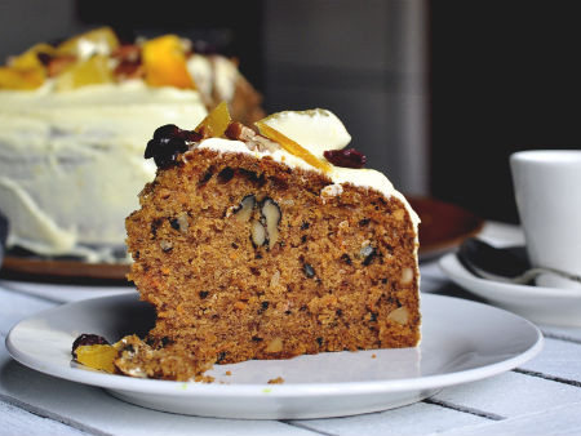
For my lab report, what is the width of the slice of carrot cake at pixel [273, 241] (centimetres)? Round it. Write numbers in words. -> ten centimetres
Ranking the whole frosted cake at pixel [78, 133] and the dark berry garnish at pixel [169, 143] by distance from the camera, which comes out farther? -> the whole frosted cake
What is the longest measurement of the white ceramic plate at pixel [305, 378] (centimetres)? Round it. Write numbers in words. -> seventeen centimetres
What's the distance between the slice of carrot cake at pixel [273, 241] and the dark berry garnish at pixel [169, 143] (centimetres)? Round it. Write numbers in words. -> five centimetres
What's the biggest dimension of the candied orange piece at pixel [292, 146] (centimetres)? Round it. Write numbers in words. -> three centimetres
